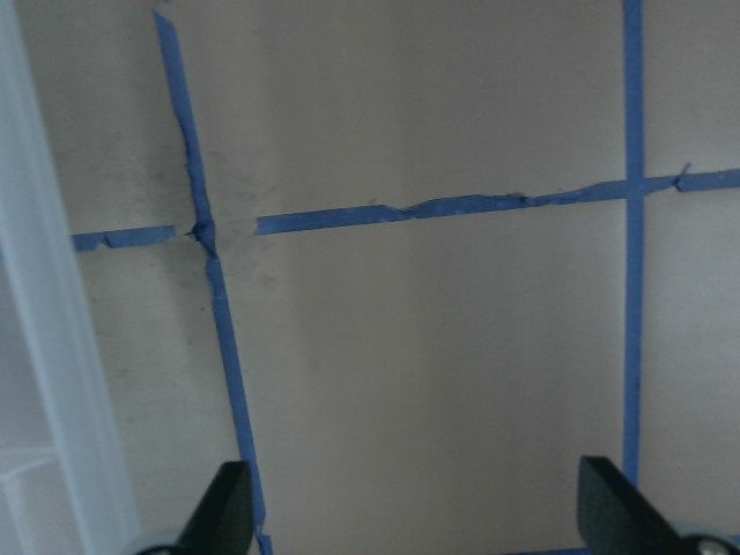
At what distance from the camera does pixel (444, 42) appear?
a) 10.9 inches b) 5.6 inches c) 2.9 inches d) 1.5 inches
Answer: a) 10.9 inches
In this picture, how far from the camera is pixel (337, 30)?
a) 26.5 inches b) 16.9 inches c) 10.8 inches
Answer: c) 10.8 inches
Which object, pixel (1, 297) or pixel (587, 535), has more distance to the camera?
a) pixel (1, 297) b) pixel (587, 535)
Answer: a) pixel (1, 297)
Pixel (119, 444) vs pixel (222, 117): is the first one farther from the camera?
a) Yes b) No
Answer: a) Yes
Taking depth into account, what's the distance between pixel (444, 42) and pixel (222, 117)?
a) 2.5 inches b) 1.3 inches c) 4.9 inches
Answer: c) 4.9 inches
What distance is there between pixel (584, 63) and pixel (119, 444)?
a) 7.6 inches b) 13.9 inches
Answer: b) 13.9 inches
